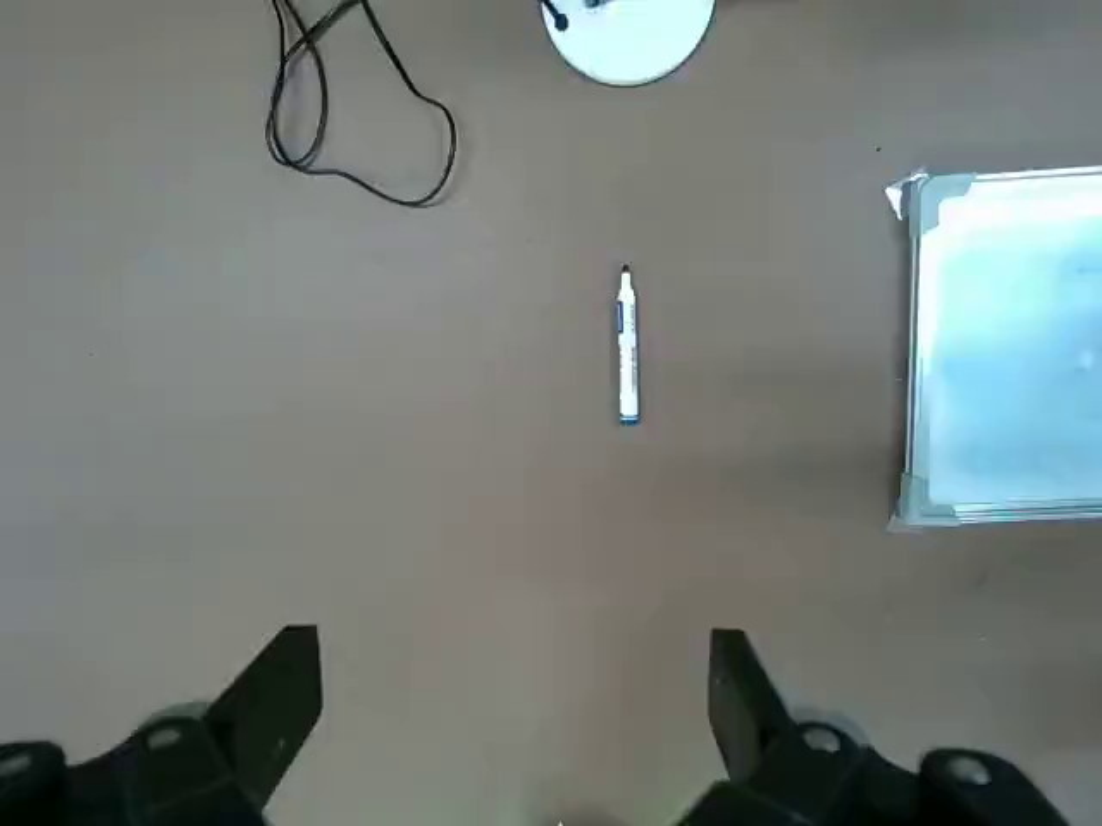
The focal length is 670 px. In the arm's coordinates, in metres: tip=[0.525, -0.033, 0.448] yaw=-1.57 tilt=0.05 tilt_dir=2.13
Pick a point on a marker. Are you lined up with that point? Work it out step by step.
Marker: at (627, 348)
Spot straight below the gripper: (573, 404)
Offset right in the image ~ 0.047 m
Offset up in the image ~ 0.049 m
Image right, in the arm's axes = (cos(yaw), sin(yaw)) = (cos(-1.57), sin(-1.57)) = (0.001, -1.000)
Image up, in the arm's axes = (-sin(yaw), cos(yaw)) = (1.000, 0.001)
Move = offset right * image right + offset up * image up = 0.047 * (0.001, -1.000) + 0.049 * (1.000, 0.001) = (0.049, -0.047) m
New position = tip + move = (0.525, -0.033) + (0.049, -0.047) = (0.574, -0.080) m
Distance to move = sqrt(0.049**2 + (-0.047)**2) = 0.068 m
Lined up (within 0.02 m)? 0.068 >= 0.02, so no
